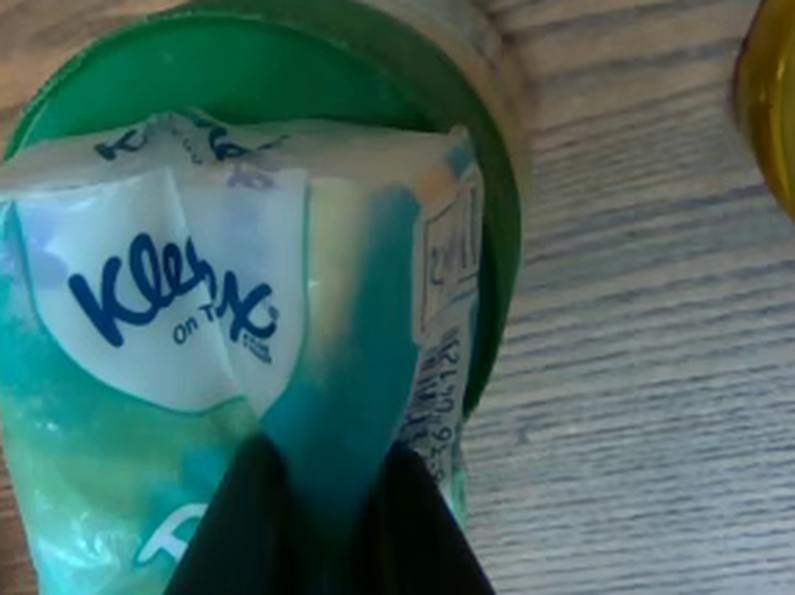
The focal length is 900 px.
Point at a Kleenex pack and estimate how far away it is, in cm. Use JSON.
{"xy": [222, 269], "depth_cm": 8.1}
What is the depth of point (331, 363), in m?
0.080
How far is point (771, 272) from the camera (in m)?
0.177
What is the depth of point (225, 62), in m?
0.102
